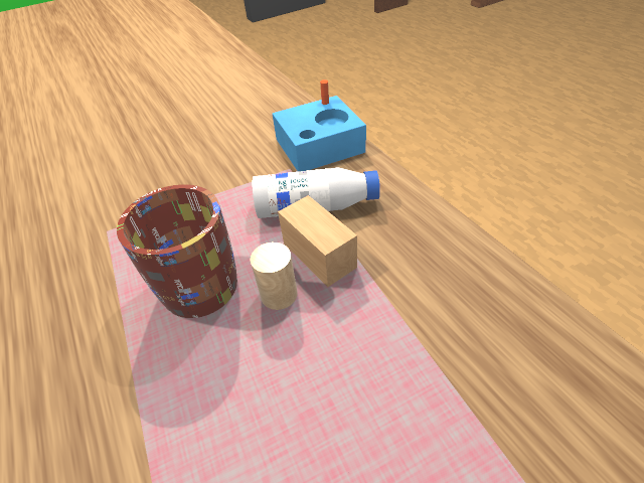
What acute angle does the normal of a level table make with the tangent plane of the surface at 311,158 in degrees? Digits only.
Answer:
0
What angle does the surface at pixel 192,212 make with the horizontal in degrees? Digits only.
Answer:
89
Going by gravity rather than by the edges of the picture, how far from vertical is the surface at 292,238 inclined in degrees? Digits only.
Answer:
0
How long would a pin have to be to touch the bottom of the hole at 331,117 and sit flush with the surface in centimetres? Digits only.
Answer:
1.3
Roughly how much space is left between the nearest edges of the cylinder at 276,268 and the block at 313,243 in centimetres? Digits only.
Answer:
2.2
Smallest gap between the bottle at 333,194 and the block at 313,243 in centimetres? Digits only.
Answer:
0.9
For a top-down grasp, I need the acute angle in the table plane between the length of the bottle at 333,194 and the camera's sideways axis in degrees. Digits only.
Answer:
5
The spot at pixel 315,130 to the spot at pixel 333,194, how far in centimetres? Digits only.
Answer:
11.2
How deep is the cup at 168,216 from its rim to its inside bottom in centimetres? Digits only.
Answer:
8.4
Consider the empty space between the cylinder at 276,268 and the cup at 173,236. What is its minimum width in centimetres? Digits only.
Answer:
2.0
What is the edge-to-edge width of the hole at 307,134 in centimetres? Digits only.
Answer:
1.9
